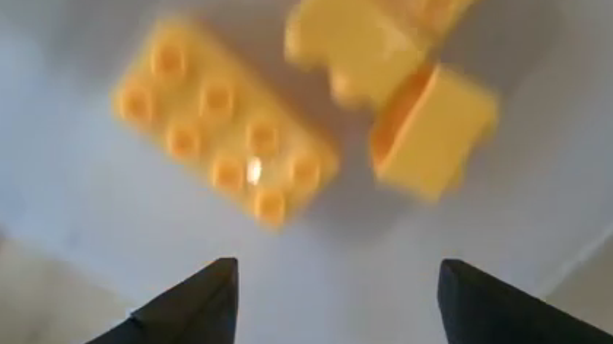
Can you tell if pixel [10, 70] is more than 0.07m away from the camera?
Yep
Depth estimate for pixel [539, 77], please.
Approximately 0.154m
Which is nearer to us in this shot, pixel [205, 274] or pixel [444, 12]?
Pixel [205, 274]
